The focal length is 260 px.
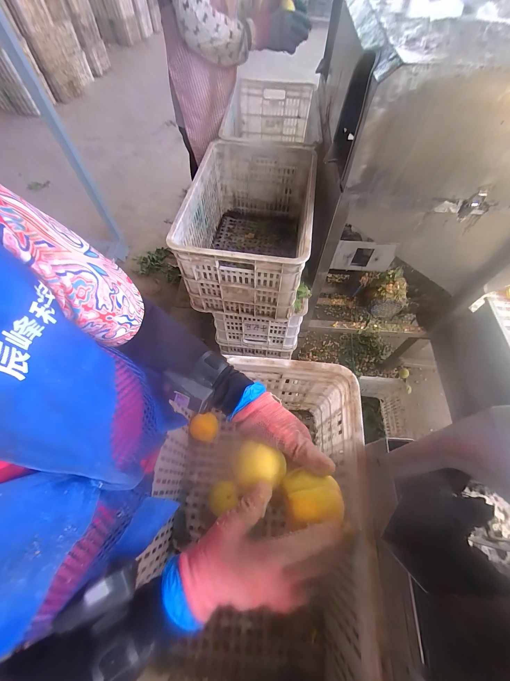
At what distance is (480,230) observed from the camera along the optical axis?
0.766 meters

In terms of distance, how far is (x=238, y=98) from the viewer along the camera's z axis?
1.135 metres

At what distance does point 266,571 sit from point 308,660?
43.0cm

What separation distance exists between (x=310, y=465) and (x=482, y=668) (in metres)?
0.243

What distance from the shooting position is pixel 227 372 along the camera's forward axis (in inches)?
13.54

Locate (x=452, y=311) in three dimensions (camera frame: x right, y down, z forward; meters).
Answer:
(0.797, -0.119, 1.047)

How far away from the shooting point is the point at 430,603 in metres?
0.290

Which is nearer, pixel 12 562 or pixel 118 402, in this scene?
pixel 12 562

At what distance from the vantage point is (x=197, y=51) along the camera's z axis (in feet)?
2.645

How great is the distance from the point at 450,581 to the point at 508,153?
2.603 feet

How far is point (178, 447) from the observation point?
555 millimetres

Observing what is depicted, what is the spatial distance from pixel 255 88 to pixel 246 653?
1801 mm

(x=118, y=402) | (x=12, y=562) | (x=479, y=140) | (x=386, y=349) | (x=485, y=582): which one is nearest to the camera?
(x=12, y=562)

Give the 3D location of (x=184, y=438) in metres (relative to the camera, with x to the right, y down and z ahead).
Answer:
(-0.164, 0.229, 0.608)

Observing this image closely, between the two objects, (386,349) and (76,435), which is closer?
(76,435)

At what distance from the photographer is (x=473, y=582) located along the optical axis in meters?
0.284

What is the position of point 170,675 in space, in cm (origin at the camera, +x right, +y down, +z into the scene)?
(-14.9, 59.1, 45.8)

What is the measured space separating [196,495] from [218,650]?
10.04 inches

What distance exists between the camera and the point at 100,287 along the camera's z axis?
25.7 cm

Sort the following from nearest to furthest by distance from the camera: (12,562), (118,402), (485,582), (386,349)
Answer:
1. (12,562)
2. (118,402)
3. (485,582)
4. (386,349)

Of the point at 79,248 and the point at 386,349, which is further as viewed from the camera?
the point at 386,349

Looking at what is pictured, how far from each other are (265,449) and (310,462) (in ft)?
0.178

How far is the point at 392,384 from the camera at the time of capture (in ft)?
4.086
